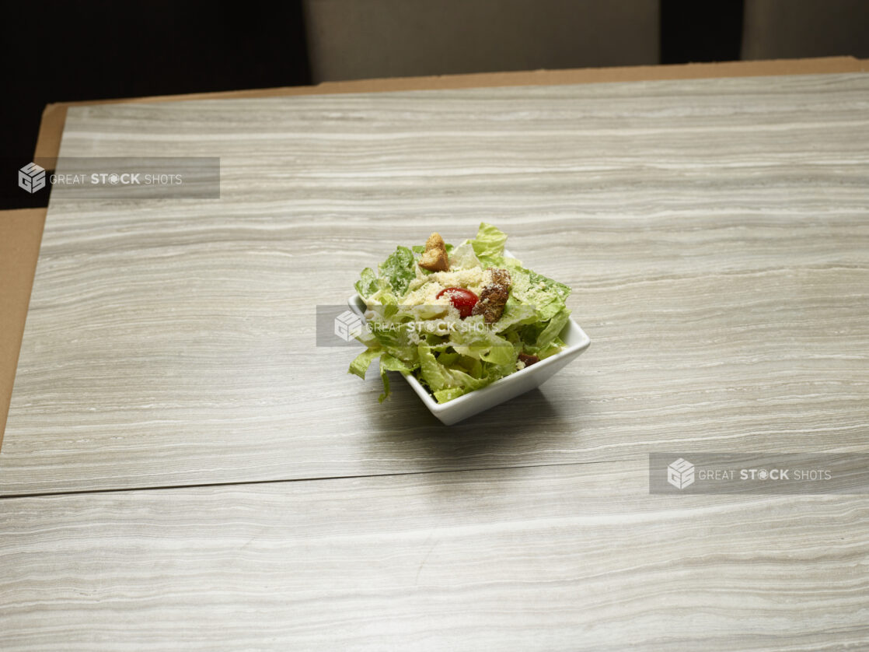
Longest visible extent of the crouton at (493, 296)? I need it in mm.
37

What's the real length of the shredded lettuce at (466, 342), longest dimension? I need it in mm.
142

Need depth of the shredded lettuce at (466, 342) from the camera. I need it in mm.
785

